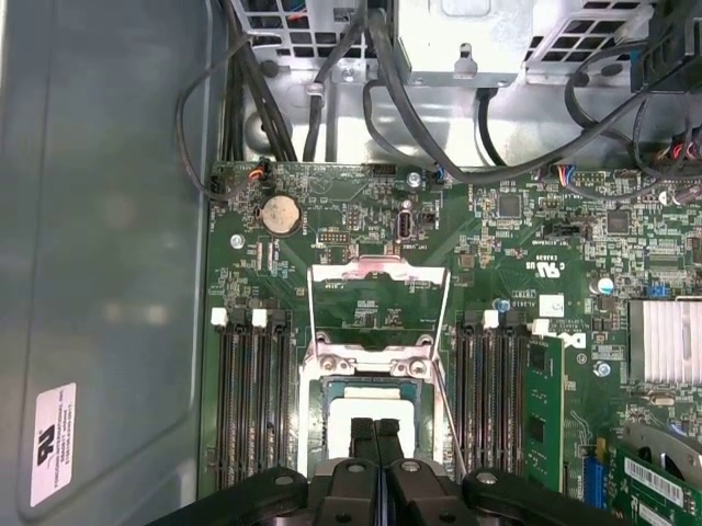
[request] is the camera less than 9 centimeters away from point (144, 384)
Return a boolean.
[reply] False
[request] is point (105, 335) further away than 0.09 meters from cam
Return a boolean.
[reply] True
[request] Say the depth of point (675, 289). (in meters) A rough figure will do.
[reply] Approx. 0.23 meters
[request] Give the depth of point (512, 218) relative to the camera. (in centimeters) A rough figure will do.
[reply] Approx. 23 centimeters
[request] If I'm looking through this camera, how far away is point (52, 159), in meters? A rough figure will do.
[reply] Approx. 0.12 meters
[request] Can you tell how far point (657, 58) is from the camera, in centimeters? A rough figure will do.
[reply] Approx. 18 centimeters
